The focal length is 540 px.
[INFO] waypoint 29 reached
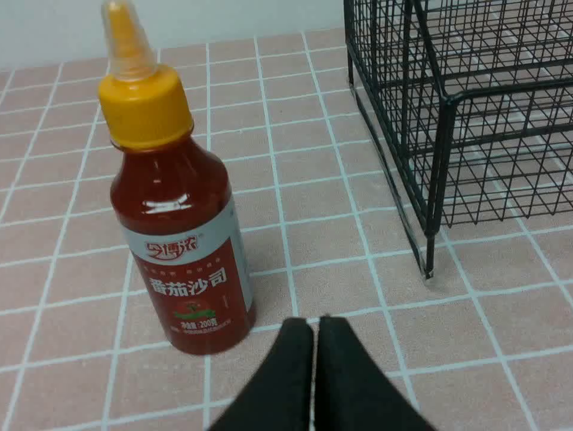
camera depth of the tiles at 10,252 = 0.356m
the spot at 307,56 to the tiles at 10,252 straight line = 0.320m
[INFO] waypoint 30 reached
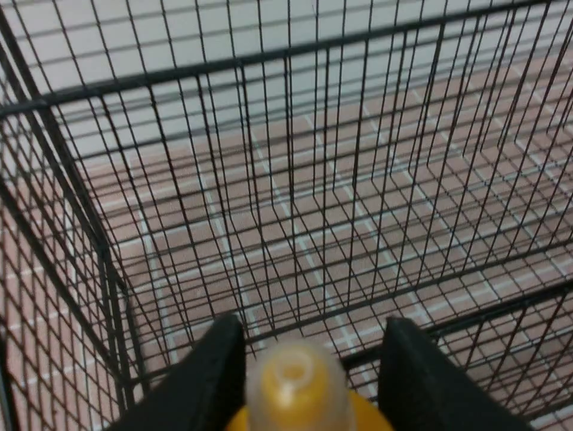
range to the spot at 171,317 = 0.335m
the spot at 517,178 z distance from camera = 0.408m
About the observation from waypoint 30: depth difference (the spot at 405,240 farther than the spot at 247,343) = 0.056m
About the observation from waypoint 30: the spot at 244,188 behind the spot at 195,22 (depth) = 0.058m
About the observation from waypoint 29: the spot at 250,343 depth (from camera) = 0.284m
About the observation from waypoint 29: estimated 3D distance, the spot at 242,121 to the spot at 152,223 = 0.253m
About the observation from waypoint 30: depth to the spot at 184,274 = 0.358m
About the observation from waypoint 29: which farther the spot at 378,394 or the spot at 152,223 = the spot at 152,223
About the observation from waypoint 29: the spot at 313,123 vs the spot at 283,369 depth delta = 0.350m
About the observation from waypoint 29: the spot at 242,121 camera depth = 0.453m
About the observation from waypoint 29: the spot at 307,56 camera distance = 0.531m
